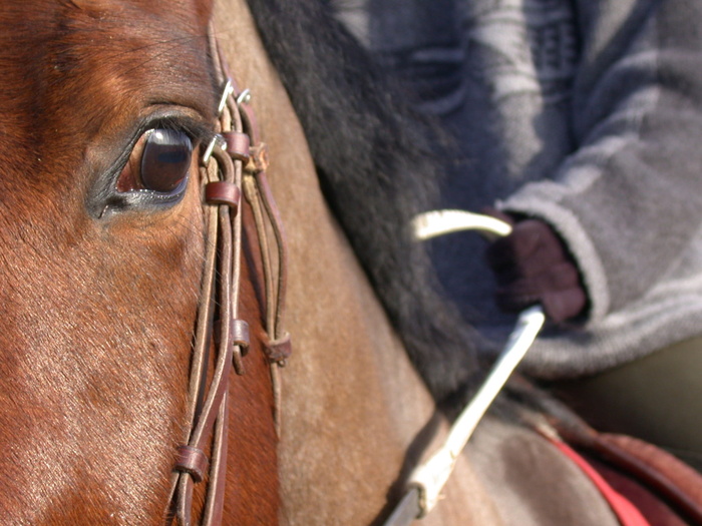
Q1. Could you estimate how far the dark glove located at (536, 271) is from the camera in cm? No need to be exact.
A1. 77 centimetres.

